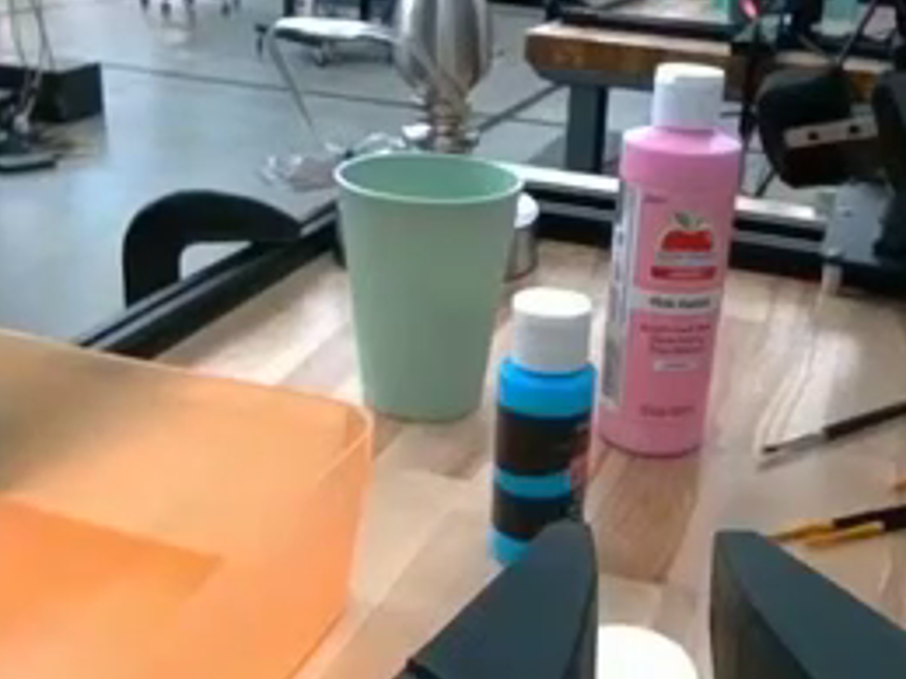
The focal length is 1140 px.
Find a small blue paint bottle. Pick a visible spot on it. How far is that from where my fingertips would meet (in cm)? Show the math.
Where the fingertips would meet: at (655, 601), depth ≈ 11.0 cm
Small blue paint bottle: at (547, 379), depth ≈ 38.4 cm
Forward = object depth − fingertip depth = 38.4 − 11.0 = 27.4 cm
Right of the fingertips ≈ -1.1 cm
Down from the fingertips ≈ -2.7 cm
Total distance = √(forward² + right² + down²) = √(27.4² + (-1.1)² + (-2.7)²) = 27.6 cm
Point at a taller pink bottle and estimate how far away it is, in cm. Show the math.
Pixel: (676, 152)
Opposite edges: (650, 454), (692, 68)
Apparent size = √((692 − 650)² + (454 − 68)²) = 388 px
Physical size ≈ 16.2 cm
Distance from the camera = focal length × physical size ÷ apparent size = 1140 × 16.2 ÷ 388 = 47.6 cm
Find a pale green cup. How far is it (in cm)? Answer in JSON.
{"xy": [428, 204], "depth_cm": 46.4}
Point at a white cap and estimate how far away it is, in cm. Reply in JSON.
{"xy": [648, 673], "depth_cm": 19.8}
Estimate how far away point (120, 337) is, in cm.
53.3
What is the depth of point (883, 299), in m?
0.702
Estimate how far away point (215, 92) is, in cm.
478.2
